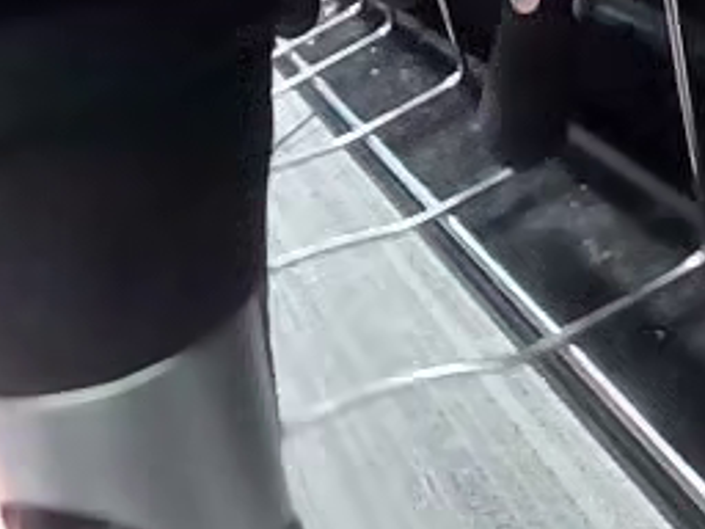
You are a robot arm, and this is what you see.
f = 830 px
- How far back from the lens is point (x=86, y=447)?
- 6.6 cm.
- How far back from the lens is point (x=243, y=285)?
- 6.8 cm.
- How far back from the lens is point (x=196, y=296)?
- 6.2 cm.
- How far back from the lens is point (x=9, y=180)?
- 5.0 cm.
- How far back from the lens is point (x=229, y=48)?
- 5.4 cm.
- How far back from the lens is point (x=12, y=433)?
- 6.5 cm.
